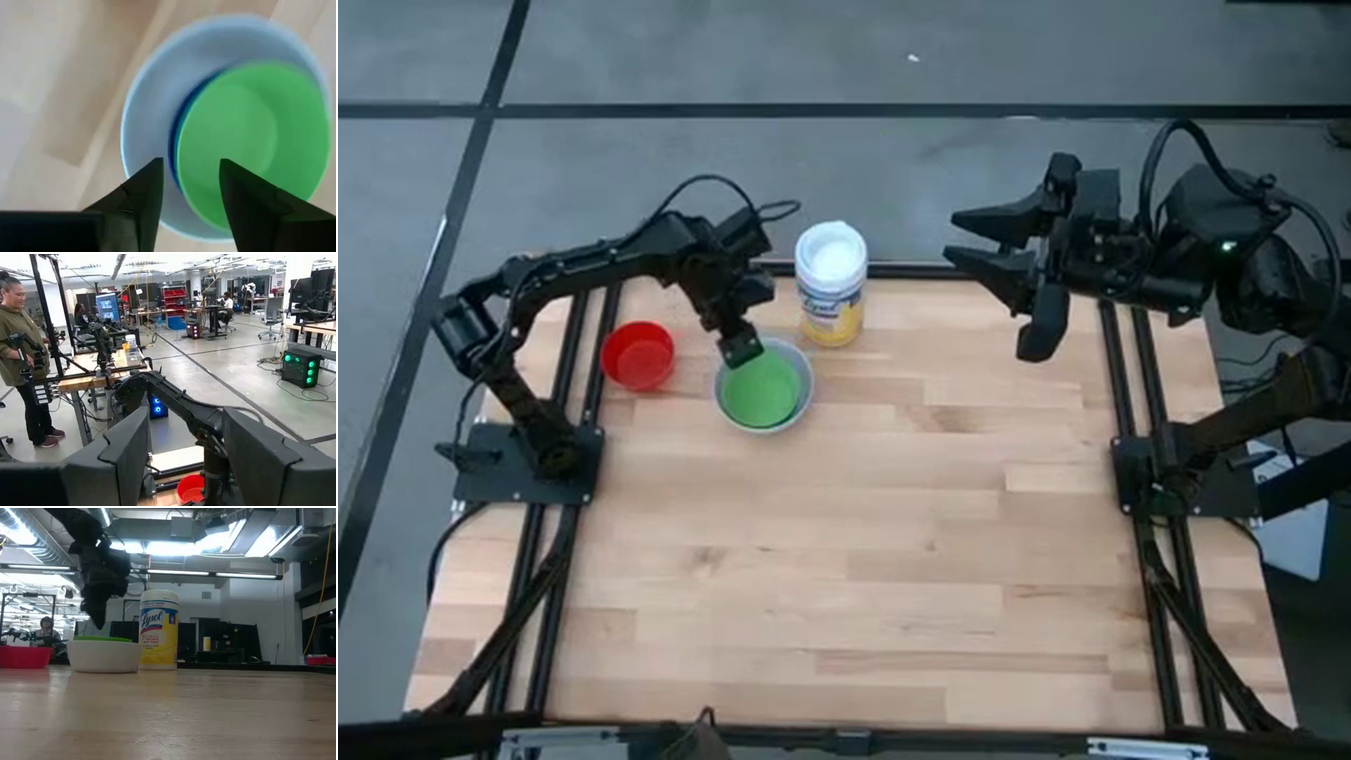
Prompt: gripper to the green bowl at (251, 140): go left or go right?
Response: right

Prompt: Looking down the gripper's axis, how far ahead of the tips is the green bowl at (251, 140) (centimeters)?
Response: ~7.7 cm

